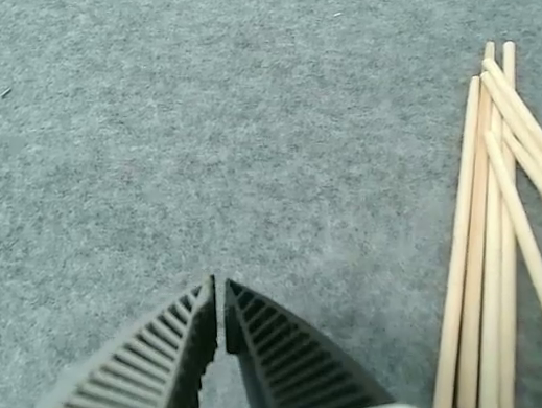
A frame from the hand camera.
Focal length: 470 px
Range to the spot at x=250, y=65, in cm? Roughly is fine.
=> 24 cm from the camera.
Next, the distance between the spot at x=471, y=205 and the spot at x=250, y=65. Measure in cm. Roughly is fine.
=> Roughly 13 cm.
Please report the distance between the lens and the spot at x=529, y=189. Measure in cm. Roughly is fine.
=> Estimated at 19 cm.
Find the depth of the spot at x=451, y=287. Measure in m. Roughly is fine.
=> Maybe 0.17 m.
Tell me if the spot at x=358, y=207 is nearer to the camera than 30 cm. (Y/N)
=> Y
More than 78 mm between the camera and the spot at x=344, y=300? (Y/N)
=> Y
